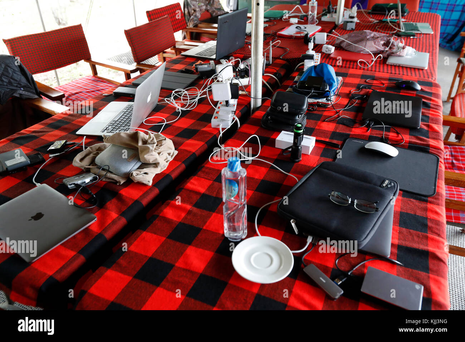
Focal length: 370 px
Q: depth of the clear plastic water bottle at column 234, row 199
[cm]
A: approx. 92.8 cm
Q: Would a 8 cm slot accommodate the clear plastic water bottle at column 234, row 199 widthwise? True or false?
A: true
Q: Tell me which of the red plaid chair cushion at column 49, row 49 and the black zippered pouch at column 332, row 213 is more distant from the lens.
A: the red plaid chair cushion
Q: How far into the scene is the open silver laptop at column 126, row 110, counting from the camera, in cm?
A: approx. 141.8 cm
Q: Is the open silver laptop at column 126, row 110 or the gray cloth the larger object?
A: the open silver laptop
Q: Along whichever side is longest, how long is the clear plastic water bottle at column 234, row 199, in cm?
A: approx. 20.7 cm
